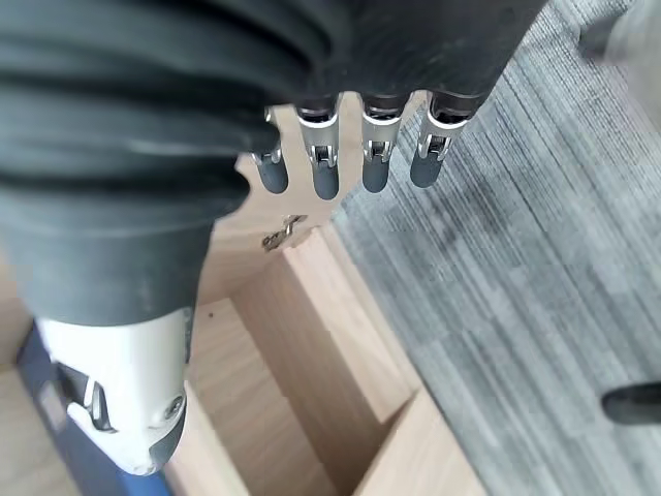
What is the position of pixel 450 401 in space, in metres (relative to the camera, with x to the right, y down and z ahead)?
(0.286, 0.284, 0.678)

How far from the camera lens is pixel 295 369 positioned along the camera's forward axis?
0.772 metres

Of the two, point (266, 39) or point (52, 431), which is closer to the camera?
point (266, 39)

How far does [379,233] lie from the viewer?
2.249 feet

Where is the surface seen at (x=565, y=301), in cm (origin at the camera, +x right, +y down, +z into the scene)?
(42.2, 6.2, 54.6)

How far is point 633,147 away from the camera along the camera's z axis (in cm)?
46.6

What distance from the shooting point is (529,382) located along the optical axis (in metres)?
0.598

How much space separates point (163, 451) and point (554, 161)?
63.4cm

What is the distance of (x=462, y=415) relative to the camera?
672mm

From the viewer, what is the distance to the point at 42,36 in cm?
3.5

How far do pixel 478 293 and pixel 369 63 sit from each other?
2.076ft

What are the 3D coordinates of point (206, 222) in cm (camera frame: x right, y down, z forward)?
(-2.0, -0.8, 6.2)

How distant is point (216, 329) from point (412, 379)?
451mm

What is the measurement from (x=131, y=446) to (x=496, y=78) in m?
0.143

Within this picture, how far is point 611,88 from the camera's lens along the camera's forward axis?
46.4cm

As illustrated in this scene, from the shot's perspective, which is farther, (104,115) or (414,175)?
(414,175)

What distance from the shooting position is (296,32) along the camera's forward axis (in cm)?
4.5

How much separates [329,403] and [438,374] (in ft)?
0.811

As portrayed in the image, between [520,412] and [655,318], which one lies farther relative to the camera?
[520,412]

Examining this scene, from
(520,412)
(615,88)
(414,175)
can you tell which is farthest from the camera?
(520,412)

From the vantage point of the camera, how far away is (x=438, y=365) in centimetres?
67.7

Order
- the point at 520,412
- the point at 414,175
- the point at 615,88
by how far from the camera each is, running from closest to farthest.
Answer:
the point at 414,175 → the point at 615,88 → the point at 520,412

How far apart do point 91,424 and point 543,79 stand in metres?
0.672
